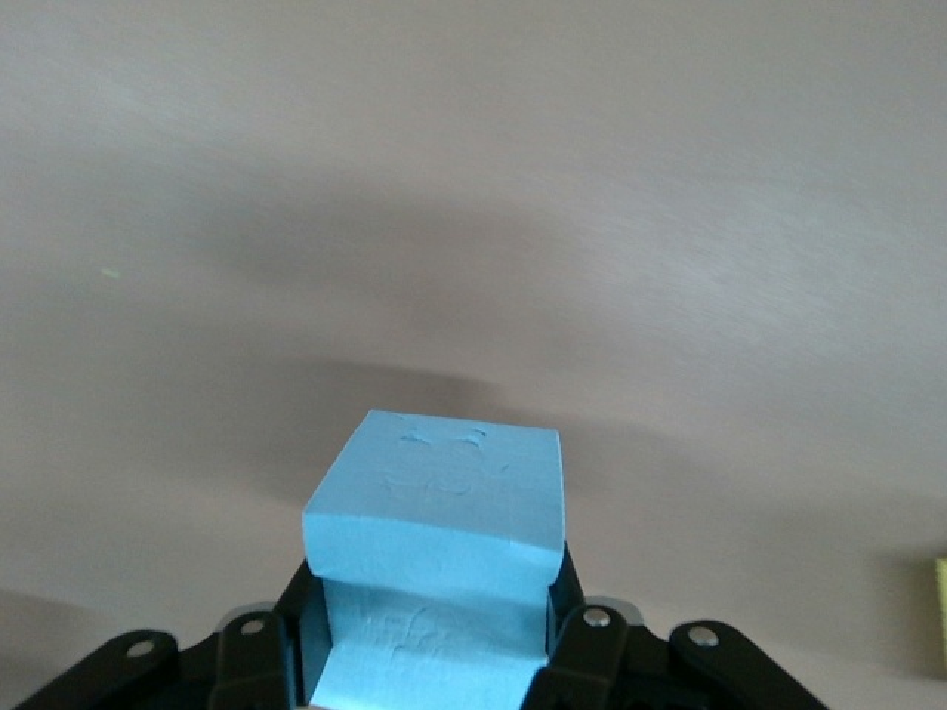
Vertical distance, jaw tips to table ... 8.2 cm
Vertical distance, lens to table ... 23.0 cm
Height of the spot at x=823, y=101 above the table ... 0.0 cm
